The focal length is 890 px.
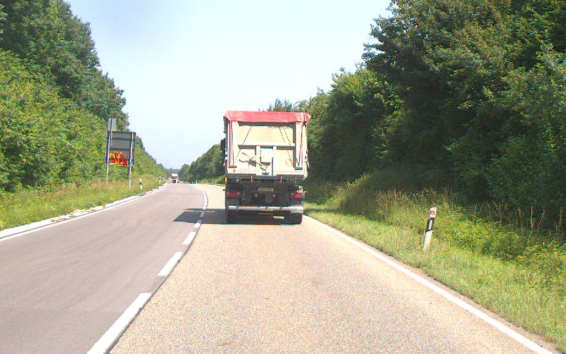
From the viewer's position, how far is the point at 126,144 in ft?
226

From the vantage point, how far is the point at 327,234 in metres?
23.2

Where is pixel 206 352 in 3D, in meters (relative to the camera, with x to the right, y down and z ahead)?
(-0.66, 1.45, 7.73)

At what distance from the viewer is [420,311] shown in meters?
10.2

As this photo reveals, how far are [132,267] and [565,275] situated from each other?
6.81 metres

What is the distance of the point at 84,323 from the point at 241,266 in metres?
5.91

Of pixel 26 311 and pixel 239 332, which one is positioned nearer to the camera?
pixel 239 332

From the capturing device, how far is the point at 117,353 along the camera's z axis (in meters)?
7.70

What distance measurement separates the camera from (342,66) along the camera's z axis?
4983 cm

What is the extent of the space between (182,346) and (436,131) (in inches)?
1053

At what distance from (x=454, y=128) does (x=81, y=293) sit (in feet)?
76.9

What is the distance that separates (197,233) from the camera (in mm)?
23091

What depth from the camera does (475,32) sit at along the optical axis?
30426 mm

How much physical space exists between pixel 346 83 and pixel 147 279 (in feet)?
124

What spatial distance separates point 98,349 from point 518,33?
23467 mm

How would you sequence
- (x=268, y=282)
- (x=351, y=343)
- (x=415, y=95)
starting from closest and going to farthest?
(x=351, y=343)
(x=268, y=282)
(x=415, y=95)

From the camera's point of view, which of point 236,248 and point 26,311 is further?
point 236,248

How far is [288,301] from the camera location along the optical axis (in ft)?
35.8

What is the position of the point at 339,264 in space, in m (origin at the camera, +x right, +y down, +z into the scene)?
(0.97, 1.44, 15.38)

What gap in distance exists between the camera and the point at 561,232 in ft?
66.2

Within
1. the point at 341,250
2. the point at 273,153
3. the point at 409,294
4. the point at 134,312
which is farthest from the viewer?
the point at 273,153

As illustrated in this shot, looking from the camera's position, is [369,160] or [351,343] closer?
[351,343]

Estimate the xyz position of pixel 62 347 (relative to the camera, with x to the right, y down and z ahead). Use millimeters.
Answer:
(-1924, 1416, 7769)
